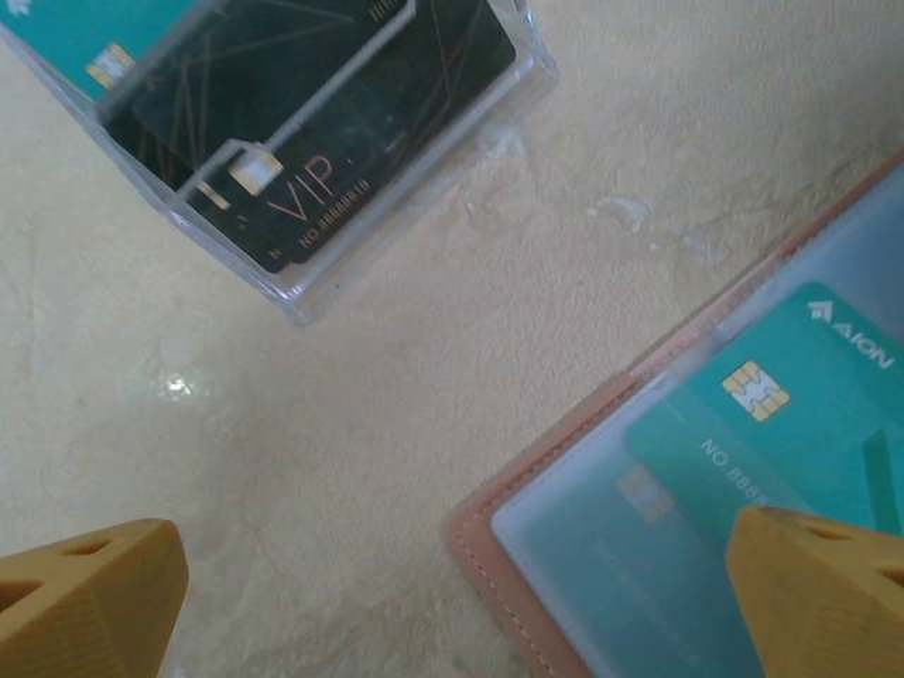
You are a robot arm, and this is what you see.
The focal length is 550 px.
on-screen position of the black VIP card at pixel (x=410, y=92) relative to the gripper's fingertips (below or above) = above
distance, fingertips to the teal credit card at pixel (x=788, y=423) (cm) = 7.2
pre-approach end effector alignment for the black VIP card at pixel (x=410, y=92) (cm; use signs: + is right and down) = (-1.1, -6.6)
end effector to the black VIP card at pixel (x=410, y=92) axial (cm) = 8.5
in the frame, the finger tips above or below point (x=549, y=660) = above
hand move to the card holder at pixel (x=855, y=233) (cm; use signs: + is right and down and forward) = (9.0, -3.9, 5.0)
